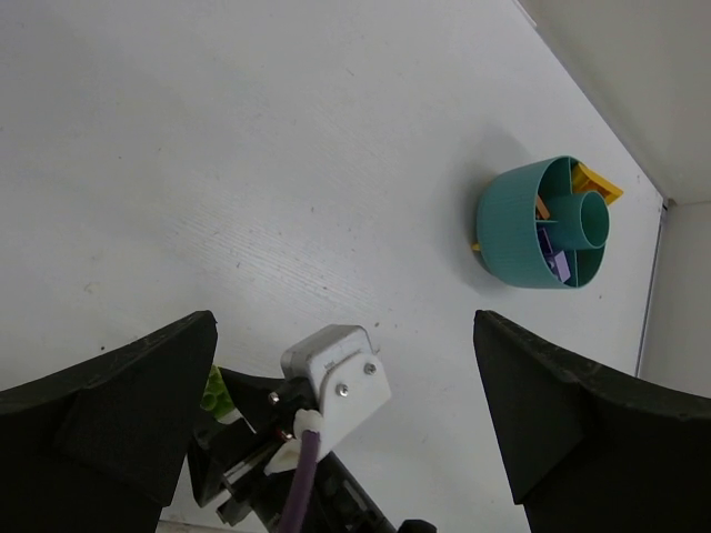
is pixel (512, 486) nearer to camera compared to the lime brick at (217, 389)
Return a boolean. -> true
Estimate the camera's range to pixel (219, 69). A rough figure will do. -> 0.36 metres
Estimate the real-world distance between pixel (219, 69) and the lime brick at (217, 389). A rough figure will do. -> 0.26 metres
depth from camera for pixel (103, 188)
A rough figure will do. -> 0.31 metres
How far away does pixel (318, 324) sit from the point where this was shot? A rough figure will do. -> 0.40 metres
I'd like the distance from the camera to pixel (676, 342). A rough figure will do. -> 0.80 metres
